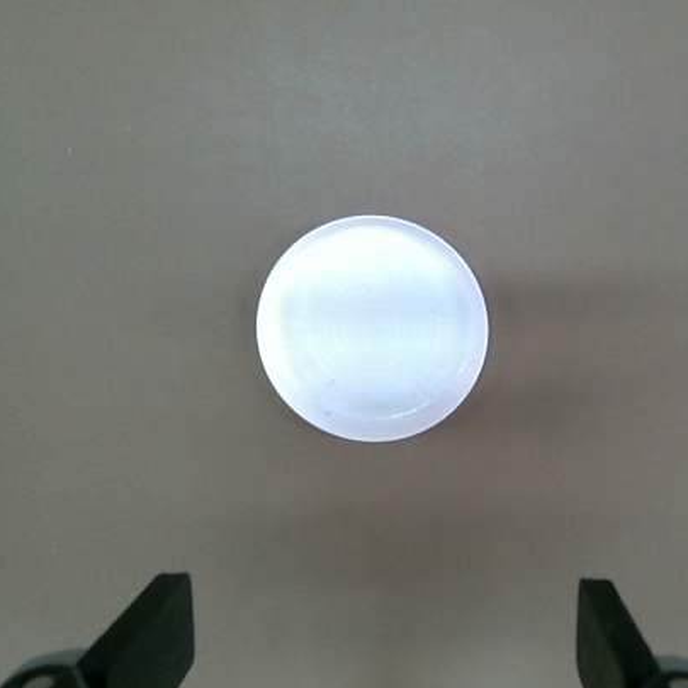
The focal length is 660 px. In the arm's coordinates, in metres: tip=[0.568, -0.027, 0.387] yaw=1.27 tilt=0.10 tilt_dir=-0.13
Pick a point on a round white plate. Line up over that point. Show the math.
Round white plate: pixel (371, 316)
Going straight down, the gripper lands at: (407, 328)
Gap right in the picture ≈ -0.030 m
Gap up in the picture ≈ 0.010 m
Picture right, in the arm's axes = (cos(yaw), sin(yaw)) = (cos(1.27), sin(1.27)) = (0.296, 0.955)
Picture up, in the arm's axes = (-sin(yaw), cos(yaw)) = (-0.955, 0.296)
Move = gap right · picture right + gap up · picture up = -0.030 · (0.296, 0.955) + 0.010 · (-0.955, 0.296) = (-0.018, -0.026) m
Goal = tip + move = (0.568, -0.027) + (-0.018, -0.026) = (0.550, -0.053) m
Length of the move = √((-0.018)² + (-0.026)²) = 0.032 m
Already lined up (within 0.02 m)? 0.032 ≥ 0.02, so no
